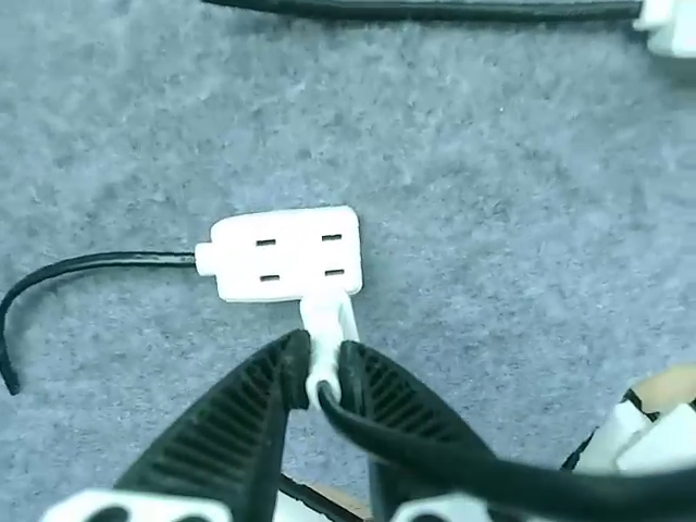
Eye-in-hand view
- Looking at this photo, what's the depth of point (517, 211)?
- 182 millimetres
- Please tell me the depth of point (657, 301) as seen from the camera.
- 202 millimetres
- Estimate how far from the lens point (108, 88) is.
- 157 millimetres
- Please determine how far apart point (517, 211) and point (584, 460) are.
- 135 millimetres
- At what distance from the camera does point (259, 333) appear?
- 202 millimetres
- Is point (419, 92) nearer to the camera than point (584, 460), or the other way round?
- point (419, 92)
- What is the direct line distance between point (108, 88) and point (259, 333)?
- 103 millimetres
